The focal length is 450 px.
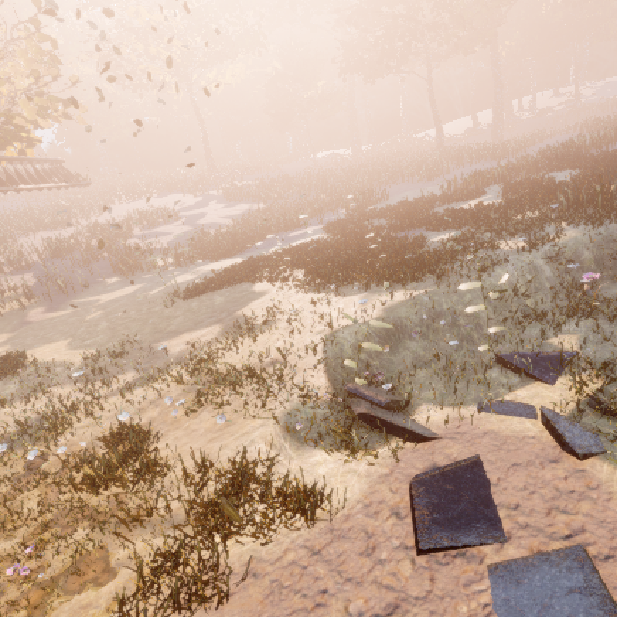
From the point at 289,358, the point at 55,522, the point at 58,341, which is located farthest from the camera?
the point at 58,341

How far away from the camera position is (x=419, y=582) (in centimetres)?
480

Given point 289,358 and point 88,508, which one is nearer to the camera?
point 88,508

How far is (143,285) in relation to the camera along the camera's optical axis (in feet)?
85.8

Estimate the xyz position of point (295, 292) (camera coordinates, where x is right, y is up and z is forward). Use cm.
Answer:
(-39, 46, 1568)

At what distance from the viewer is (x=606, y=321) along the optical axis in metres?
9.42

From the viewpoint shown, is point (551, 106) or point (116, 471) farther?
point (551, 106)

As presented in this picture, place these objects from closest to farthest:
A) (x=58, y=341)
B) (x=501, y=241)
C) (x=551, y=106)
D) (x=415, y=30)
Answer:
(x=501, y=241) < (x=58, y=341) < (x=415, y=30) < (x=551, y=106)

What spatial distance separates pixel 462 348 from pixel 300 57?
2166 inches

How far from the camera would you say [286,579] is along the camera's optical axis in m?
5.45

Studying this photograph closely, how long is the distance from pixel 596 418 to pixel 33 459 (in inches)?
441

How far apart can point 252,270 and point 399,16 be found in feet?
111

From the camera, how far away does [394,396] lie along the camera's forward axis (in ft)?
27.9

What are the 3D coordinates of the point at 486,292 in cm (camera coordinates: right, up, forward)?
(431, 35, 1070)

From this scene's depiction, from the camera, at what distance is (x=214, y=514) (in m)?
6.49

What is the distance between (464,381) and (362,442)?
2.56 meters

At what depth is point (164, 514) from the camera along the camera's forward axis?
23.0 ft

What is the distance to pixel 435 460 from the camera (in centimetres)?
674

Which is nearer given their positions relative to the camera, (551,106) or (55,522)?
(55,522)

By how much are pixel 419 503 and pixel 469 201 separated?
20.6 meters

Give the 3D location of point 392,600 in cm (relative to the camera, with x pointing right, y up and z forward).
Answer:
(95, -331, 469)

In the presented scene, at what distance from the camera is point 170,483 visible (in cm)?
747

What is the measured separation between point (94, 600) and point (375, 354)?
6.90 meters
